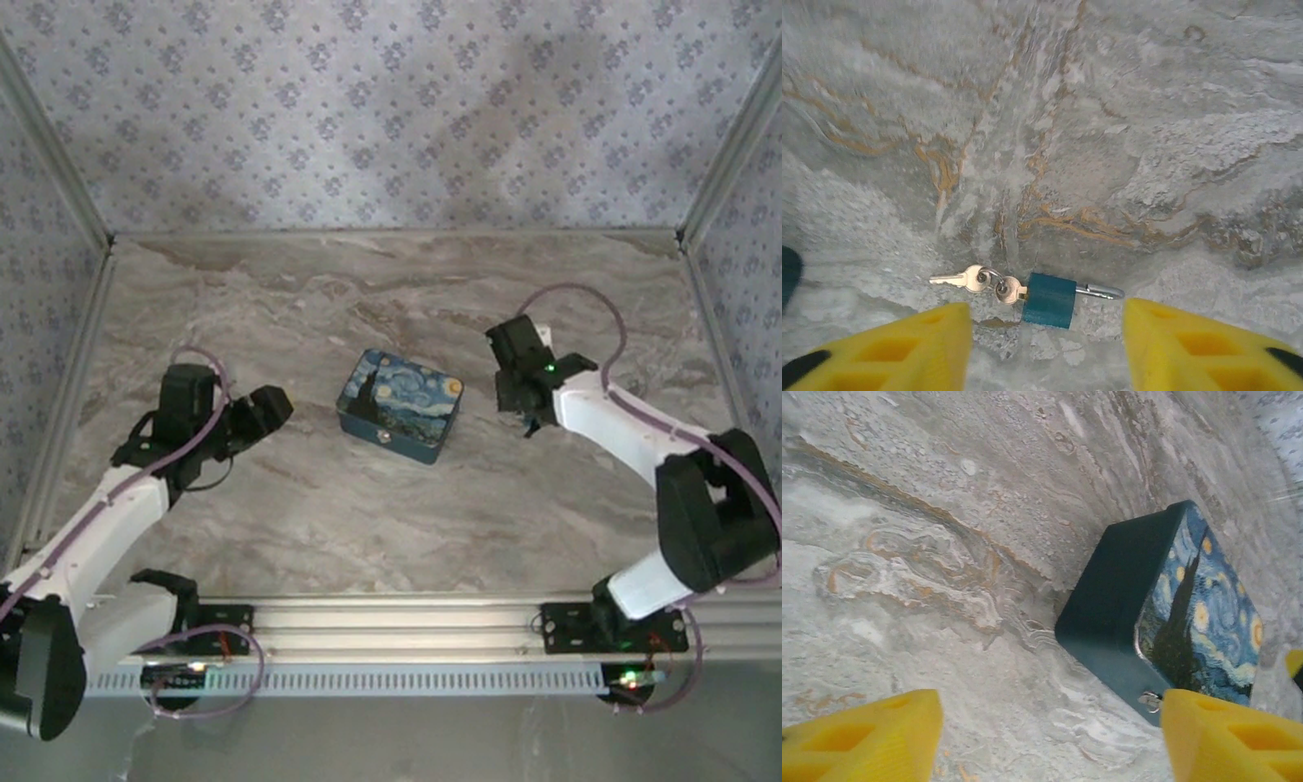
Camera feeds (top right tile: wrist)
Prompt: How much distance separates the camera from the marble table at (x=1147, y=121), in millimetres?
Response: Roughly 189mm

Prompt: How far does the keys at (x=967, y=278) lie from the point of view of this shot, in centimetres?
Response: Roughly 16.1cm

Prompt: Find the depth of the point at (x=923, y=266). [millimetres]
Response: Roughly 161mm

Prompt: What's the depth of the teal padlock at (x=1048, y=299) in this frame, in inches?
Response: Roughly 6.2in

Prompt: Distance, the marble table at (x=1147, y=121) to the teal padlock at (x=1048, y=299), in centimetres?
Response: Roughly 11.7cm

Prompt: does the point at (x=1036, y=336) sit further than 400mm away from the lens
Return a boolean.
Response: False

